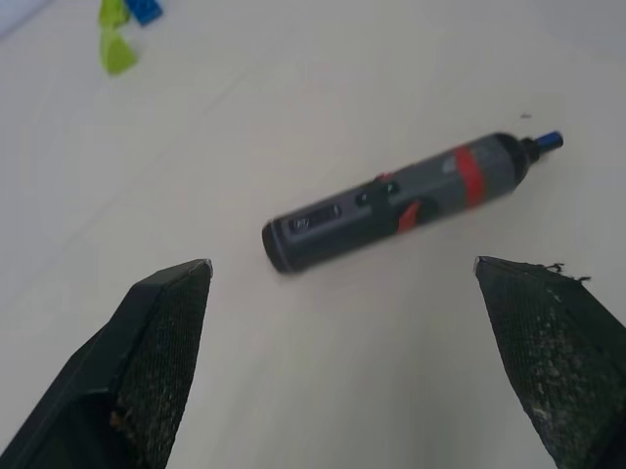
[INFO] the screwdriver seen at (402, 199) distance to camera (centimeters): 20
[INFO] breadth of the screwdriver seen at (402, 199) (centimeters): 3
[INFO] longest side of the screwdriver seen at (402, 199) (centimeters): 17
